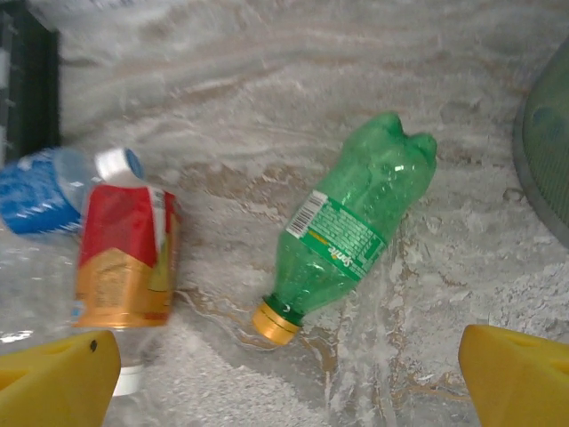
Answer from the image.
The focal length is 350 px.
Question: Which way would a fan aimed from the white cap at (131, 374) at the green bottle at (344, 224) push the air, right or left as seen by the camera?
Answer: right

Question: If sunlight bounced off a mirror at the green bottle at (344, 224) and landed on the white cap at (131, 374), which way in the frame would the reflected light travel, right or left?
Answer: left

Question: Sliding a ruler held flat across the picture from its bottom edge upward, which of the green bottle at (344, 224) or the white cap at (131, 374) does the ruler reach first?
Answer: the white cap

